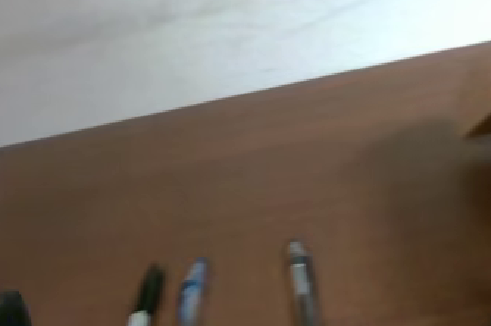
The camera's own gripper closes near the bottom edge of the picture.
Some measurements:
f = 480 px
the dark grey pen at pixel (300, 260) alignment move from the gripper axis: right by 24 mm, down by 146 mm
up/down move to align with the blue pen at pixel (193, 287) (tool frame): down by 164 mm
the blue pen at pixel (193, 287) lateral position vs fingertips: left by 51 mm
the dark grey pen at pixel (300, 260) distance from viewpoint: 334 mm
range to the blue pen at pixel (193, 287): 335 mm
